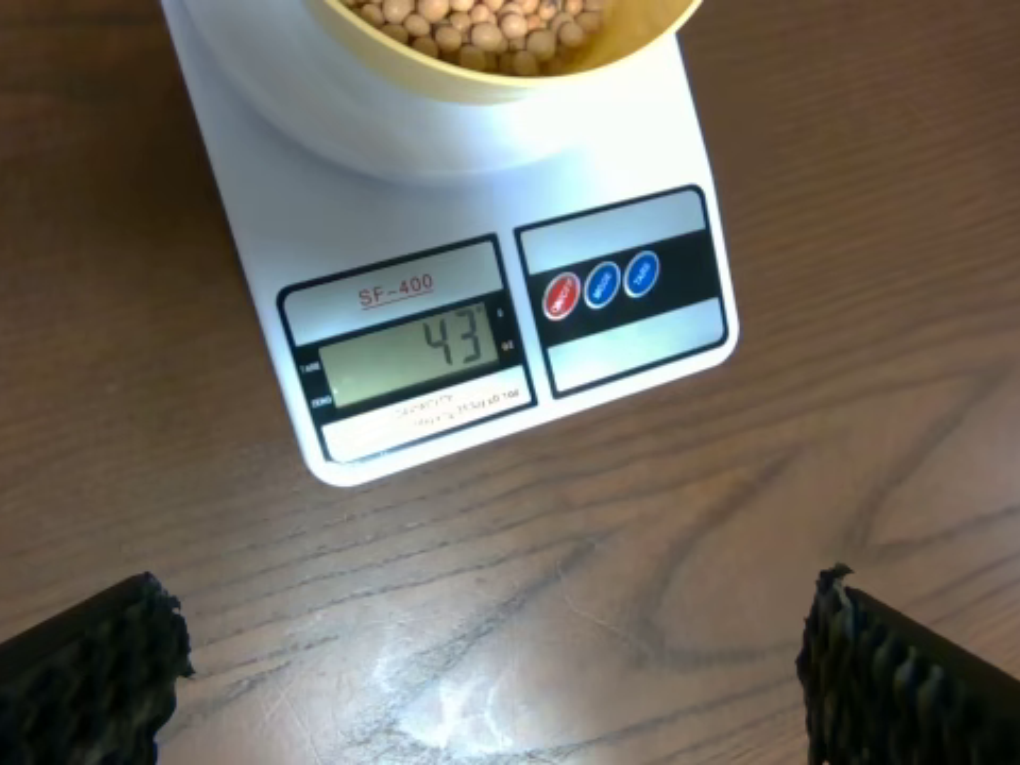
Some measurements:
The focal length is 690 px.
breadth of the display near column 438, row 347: 18 millimetres.
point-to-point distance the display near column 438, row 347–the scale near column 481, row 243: 34 millimetres.
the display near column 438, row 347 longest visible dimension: 51 millimetres.
